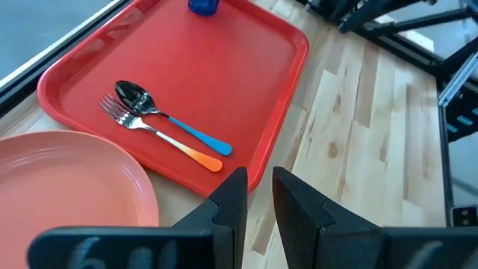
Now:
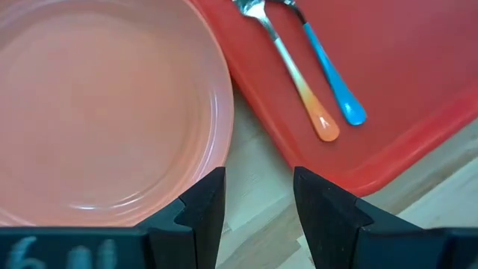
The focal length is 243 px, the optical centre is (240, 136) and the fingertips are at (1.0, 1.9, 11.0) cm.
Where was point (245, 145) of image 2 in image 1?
[168, 200]
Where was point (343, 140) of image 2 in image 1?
[226, 166]
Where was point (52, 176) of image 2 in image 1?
out of view
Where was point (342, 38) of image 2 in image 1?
[195, 116]
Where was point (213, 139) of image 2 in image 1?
[145, 204]
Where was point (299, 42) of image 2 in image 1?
[171, 128]
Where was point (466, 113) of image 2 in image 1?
[278, 120]
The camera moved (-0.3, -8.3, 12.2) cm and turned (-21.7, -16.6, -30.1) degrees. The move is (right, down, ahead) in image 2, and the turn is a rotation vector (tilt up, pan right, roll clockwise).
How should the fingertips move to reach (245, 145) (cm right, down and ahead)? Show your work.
Same point in image 1: (168, 200)
Lens distortion: small
Without the rotation = (168, 200) rotated by (21.7, 16.6, 30.1) degrees = (241, 85)
Parallax in y = 85 - 145 = -60 px
Pixels from centre = 85 - 136 = -51 px
Depth = (focal length * move down - pixels from centre * move ahead) / parallax = (243 * (-8.3) - (-51) * 12.2) / (-60) = (-2016.9 - (-622.2)) / (-60) = -1394.7 / (-60) = 23.2 cm
Right of the camera = (x - centre x) * depth / focal length = (245 - 240) * 23.2 / 243 = 0.5 cm
Down from the camera = (y - centre y) * depth / focal length = (145 - 136) * 23.2 / 243 = 0.9 cm
Offset = (right, down, depth) - fingertips = (0.5, 0.9, 23.2) - (1.0, 1.9, 11.0) = (-0.5, -1.0, 12.2) cm
Between the fingers? no
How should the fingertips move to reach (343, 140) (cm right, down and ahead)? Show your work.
Same point in image 1: (226, 166)
Lens distortion: small
Without the rotation = (226, 166) rotated by (21.7, 16.6, 30.1) degrees = (306, 83)
Parallax in y = 83 - 140 = -57 px
Pixels from centre = 83 - 136 = -53 px
Depth = (focal length * move down - pixels from centre * move ahead) / parallax = (243 * (-8.3) - (-53) * 12.2) / (-57) = (-2016.9 - (-646.6)) / (-57) = -1370.3 / (-57) = 24.0 cm
Right of the camera = (x - centre x) * depth / focal length = (343 - 240) * 24.0 / 243 = 10.2 cm
Down from the camera = (y - centre y) * depth / focal length = (140 - 136) * 24.0 / 243 = 0.4 cm
Offset = (right, down, depth) - fingertips = (10.2, 0.4, 24.0) - (1.0, 1.9, 11.0) = (9.2, -1.5, 13.0) cm
Between the fingers? no
